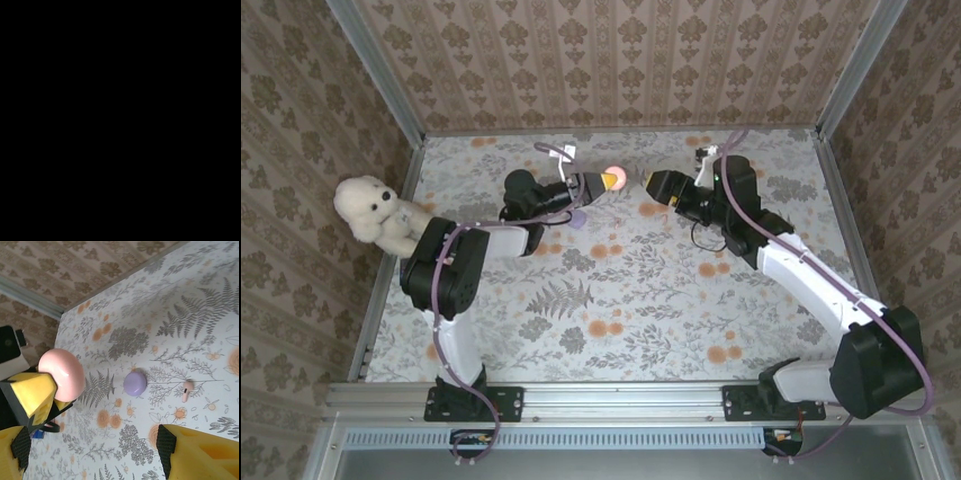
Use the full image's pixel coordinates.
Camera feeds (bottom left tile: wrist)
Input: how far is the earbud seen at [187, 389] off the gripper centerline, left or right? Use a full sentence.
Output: The left/right gap between the gripper fingers and the earbud seen at [187, 389] measures 5.9 inches to the right.
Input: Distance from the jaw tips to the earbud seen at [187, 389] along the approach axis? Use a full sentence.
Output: The forward offset of the earbud seen at [187, 389] from the gripper's fingertips along the approach axis is 7.2 inches.
